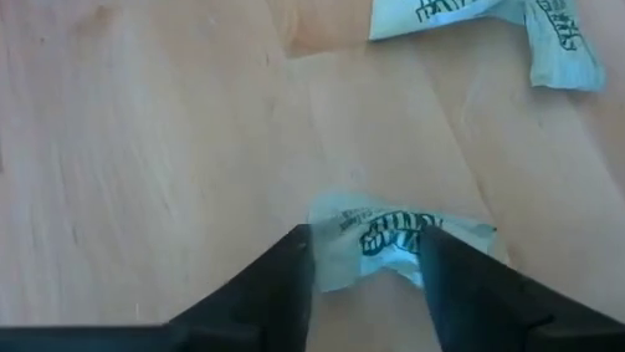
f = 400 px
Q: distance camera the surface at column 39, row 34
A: ~12.9 centimetres
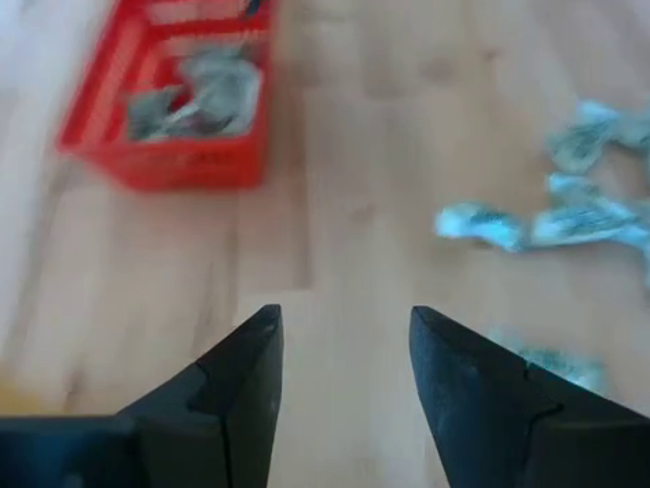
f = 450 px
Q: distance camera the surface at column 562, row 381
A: ~6.9 centimetres
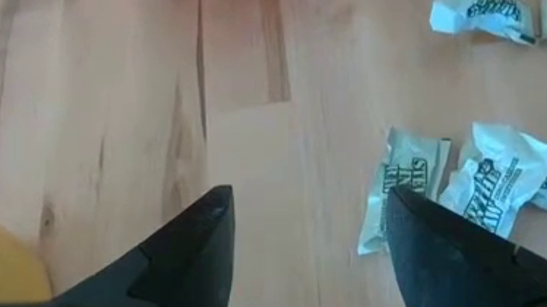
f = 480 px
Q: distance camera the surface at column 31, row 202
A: ~23.9 centimetres
